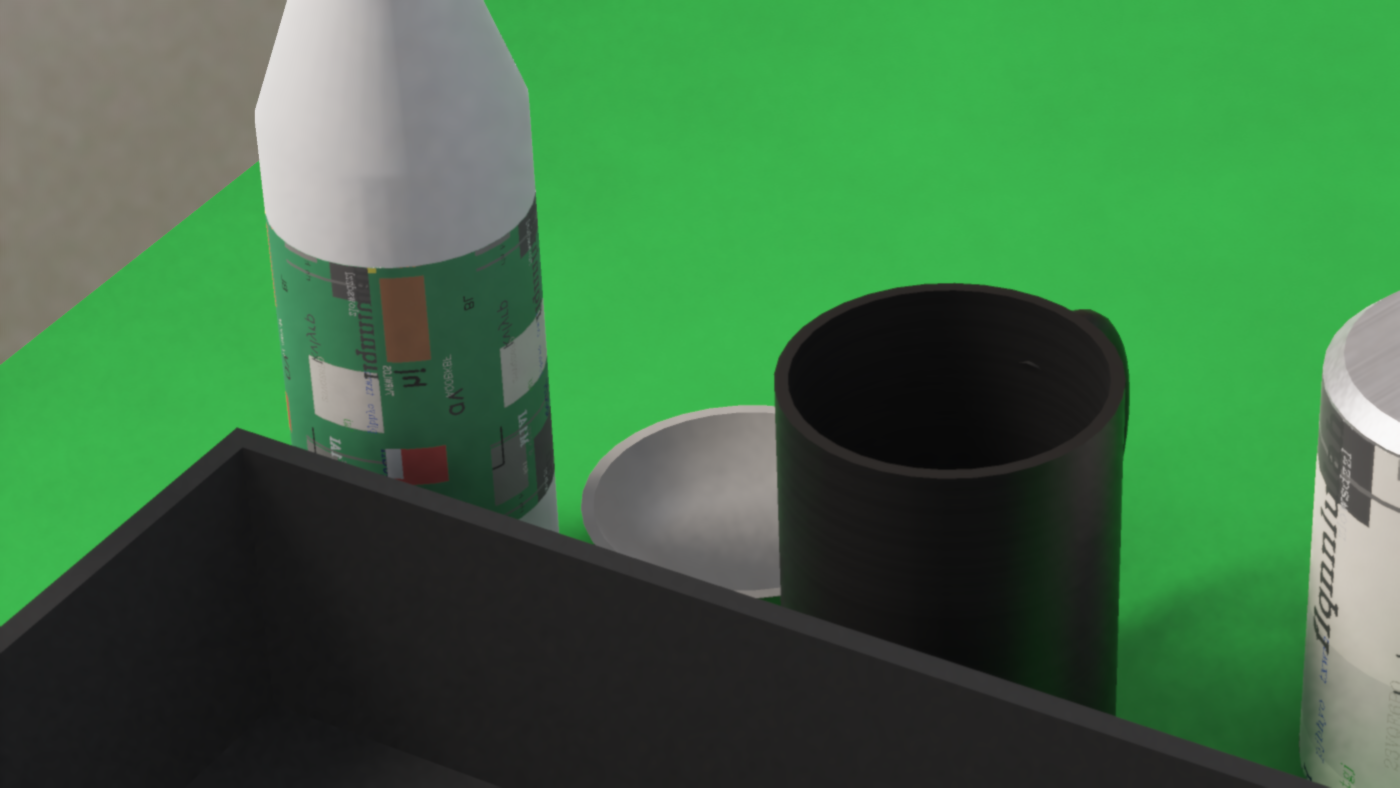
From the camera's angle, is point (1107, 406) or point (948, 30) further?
point (948, 30)

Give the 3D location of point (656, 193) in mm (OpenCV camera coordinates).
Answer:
(-12, -56, 1095)

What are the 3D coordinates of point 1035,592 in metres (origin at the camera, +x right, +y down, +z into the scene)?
(0.070, 0.041, 0.822)

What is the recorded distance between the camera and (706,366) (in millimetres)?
1022

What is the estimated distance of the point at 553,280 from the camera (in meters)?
1.06

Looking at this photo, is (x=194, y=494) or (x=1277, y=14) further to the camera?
(x=1277, y=14)

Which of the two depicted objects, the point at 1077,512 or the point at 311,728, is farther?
the point at 311,728

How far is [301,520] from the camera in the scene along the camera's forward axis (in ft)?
2.85

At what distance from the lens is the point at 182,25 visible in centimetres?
143.4

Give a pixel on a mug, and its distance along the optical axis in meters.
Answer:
[965, 535], 0.810 meters

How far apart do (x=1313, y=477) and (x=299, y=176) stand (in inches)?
10.89

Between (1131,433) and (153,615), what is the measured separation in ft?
0.88

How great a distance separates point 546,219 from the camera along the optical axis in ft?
3.56

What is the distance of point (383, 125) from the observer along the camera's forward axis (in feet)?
2.74

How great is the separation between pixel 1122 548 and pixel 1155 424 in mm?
54

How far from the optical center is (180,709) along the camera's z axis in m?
0.87

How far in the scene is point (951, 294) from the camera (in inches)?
33.89
